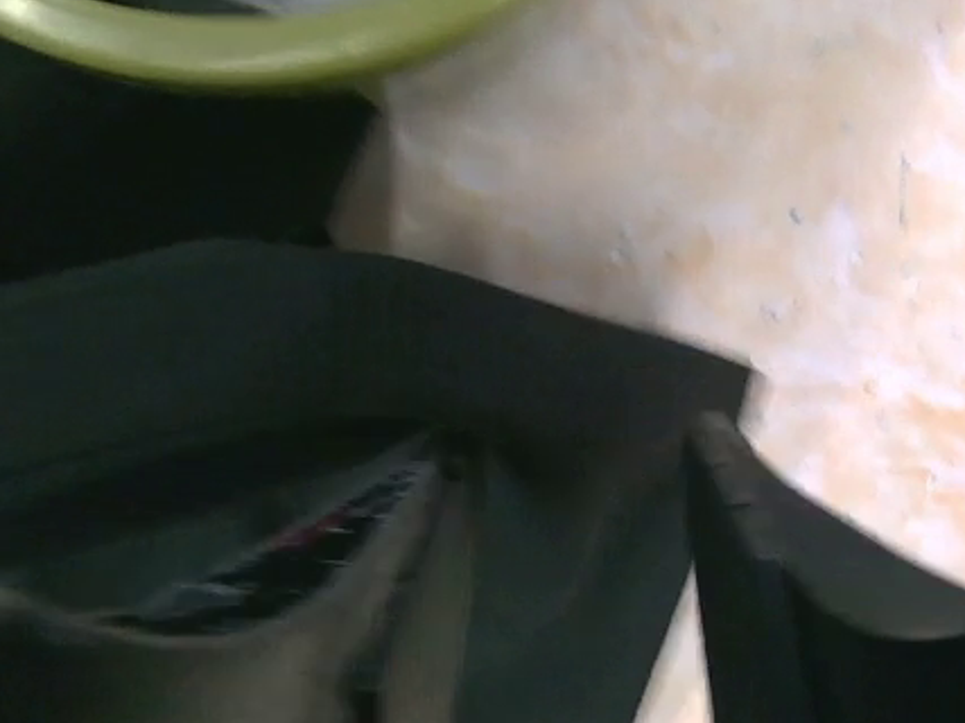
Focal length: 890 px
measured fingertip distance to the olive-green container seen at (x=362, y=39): 7.0 cm
